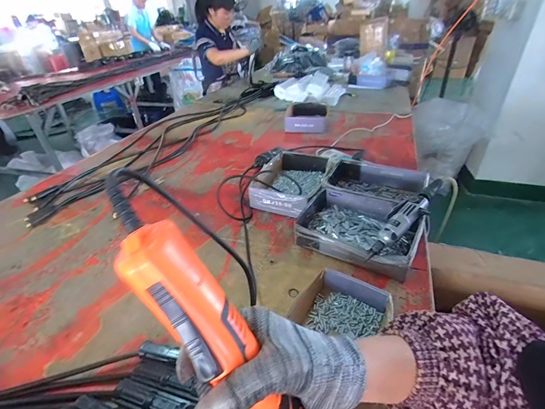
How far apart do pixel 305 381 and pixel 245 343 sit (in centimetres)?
4.4

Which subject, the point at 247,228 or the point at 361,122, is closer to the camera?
the point at 247,228

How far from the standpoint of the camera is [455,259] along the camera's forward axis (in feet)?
2.329

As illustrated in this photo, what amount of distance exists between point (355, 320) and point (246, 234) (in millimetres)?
326

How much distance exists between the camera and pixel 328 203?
77.0cm

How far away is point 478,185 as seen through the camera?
2.101 meters

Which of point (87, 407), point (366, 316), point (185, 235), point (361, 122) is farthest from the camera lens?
point (361, 122)

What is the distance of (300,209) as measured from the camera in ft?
2.416

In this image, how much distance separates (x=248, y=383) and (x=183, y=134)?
1.308m

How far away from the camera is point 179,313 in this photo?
17.0 cm

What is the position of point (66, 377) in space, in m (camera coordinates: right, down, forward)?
(-0.324, 0.272, 0.454)

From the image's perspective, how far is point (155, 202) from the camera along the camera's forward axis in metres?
0.873

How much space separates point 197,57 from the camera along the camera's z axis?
2.520 meters

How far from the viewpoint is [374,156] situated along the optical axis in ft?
3.525

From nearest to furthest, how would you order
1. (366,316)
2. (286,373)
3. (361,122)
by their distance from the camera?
(286,373), (366,316), (361,122)

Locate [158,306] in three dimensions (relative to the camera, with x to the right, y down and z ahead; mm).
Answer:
(-67, 60, 169)

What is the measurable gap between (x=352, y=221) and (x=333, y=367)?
54.7 centimetres

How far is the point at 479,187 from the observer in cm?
210.2

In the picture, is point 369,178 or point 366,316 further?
point 369,178

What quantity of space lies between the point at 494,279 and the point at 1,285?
108.7 centimetres

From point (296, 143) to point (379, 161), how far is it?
33.5cm

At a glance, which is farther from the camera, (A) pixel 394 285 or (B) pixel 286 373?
(A) pixel 394 285

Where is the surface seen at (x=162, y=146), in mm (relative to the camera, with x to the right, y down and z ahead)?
(-476, -251, 1251)
